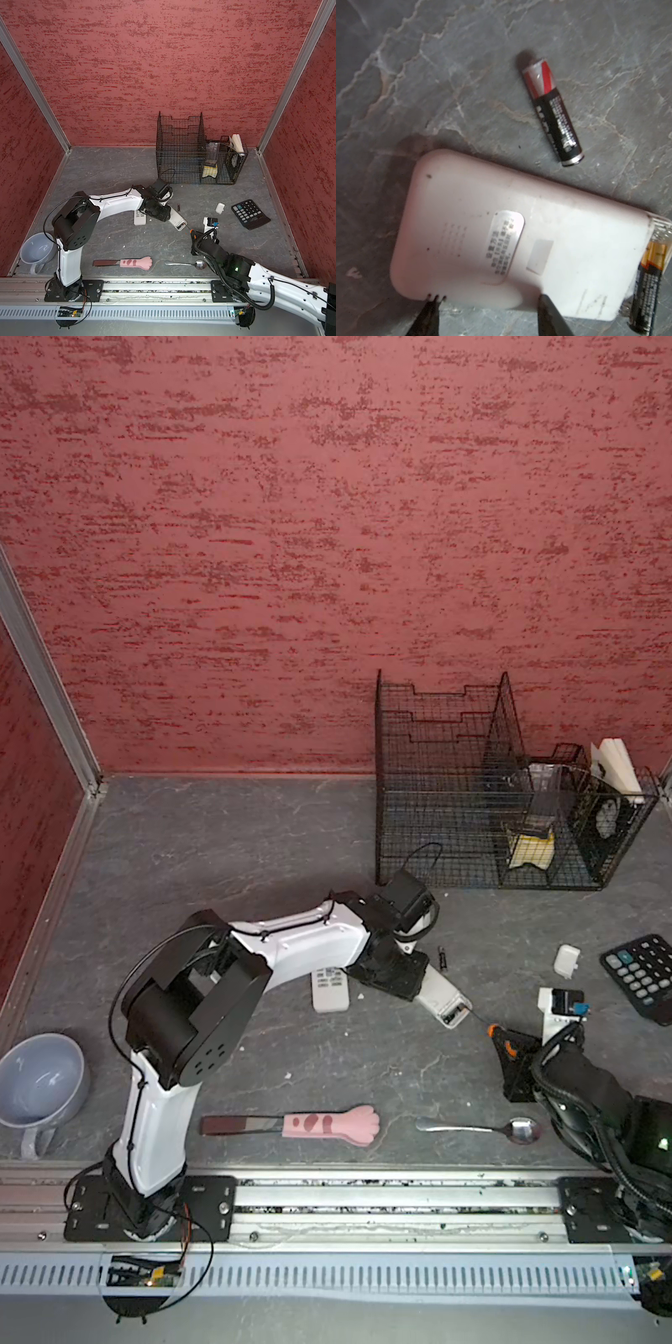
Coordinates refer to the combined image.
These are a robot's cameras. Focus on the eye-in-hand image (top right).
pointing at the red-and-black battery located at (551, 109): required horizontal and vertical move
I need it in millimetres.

right by 27, up by 71

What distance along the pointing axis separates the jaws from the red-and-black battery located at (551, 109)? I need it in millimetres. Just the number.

30

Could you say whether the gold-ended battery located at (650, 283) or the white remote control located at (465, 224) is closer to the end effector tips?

white remote control

